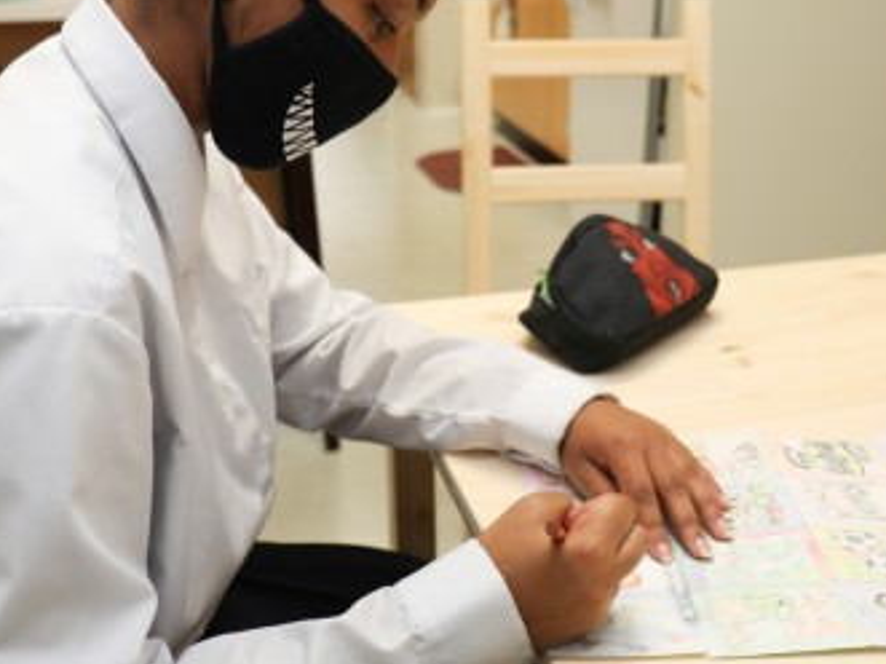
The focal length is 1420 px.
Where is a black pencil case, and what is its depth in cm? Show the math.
Position in the image: (614, 293)
Edge pixels: (525, 325), (705, 263)
Size in pixels = √((705 - 525)² + (325 - 263)²) = 190 px
Actual size ≈ 15.1 cm
Depth = focal length · actual size / size in pixels = 1420 · 15.1 / 190 = 112.9 cm
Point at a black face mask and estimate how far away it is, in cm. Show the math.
Position in the image: (290, 78)
Edge pixels: (250, 167), (325, 6)
Size in pixels = √((325 - 250)² + (167 - 6)²) = 178 px
Actual size ≈ 11.3 cm
Depth = focal length · actual size / size in pixels = 1420 · 11.3 / 178 = 90.1 cm
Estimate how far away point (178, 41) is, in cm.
88.5
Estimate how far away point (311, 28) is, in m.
0.879
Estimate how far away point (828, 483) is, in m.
0.931
